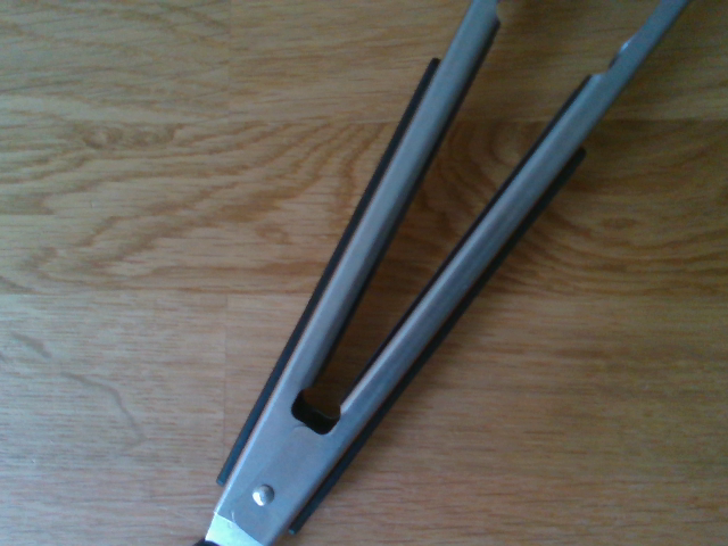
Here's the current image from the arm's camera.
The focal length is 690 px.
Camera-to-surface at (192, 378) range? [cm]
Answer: Roughly 22.6 centimeters from the viewpoint.
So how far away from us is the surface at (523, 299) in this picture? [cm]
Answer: It's 21.6 centimeters away.
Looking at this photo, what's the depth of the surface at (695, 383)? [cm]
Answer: Looks like 21.4 centimeters.
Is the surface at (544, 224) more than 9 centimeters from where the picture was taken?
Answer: Yes.
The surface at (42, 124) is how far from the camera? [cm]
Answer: Estimated at 22.9 centimeters.
